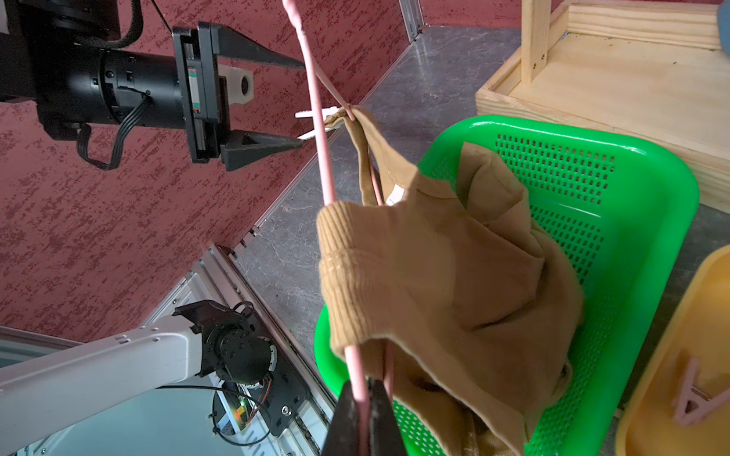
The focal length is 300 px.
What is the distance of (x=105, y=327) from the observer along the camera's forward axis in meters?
0.59

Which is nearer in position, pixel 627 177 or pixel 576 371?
pixel 576 371

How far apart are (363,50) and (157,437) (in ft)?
2.78

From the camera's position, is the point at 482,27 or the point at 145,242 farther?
the point at 482,27

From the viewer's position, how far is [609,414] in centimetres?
22.4

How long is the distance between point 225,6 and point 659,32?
68.8 cm

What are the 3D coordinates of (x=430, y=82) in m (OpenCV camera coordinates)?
(0.140, -0.292, 0.641)

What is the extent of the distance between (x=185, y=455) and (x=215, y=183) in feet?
1.48

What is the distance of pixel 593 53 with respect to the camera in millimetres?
502

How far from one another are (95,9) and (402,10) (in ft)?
2.34

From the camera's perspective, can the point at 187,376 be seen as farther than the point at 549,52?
No

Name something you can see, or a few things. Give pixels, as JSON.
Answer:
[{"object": "pink hanger", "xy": [324, 155]}]

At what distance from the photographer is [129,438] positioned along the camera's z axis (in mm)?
500

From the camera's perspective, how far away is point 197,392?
492 millimetres

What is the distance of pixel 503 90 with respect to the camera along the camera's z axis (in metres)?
0.52

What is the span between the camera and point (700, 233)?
1.100 feet

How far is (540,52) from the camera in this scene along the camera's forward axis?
0.50 m

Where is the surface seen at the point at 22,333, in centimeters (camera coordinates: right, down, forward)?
(-58.9, 17.0, 49.2)
